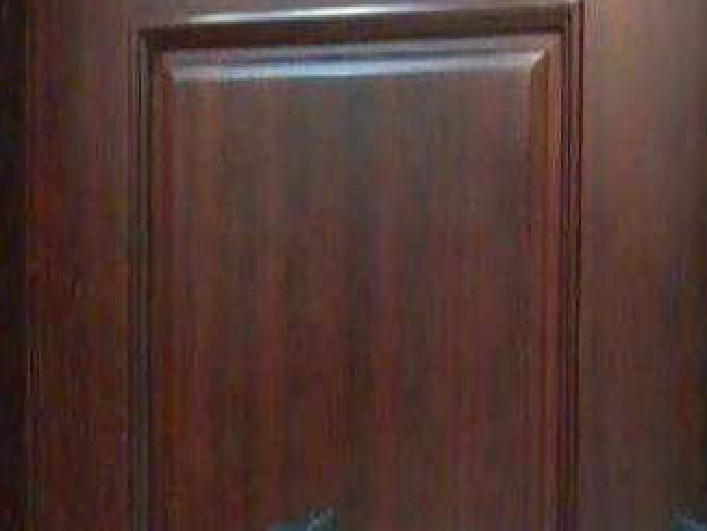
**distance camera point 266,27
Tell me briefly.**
725mm or so.

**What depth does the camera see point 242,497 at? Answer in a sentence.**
That's 730mm.

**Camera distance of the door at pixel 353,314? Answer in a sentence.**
The door at pixel 353,314 sits about 694mm away.

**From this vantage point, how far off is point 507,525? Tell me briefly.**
About 645mm.

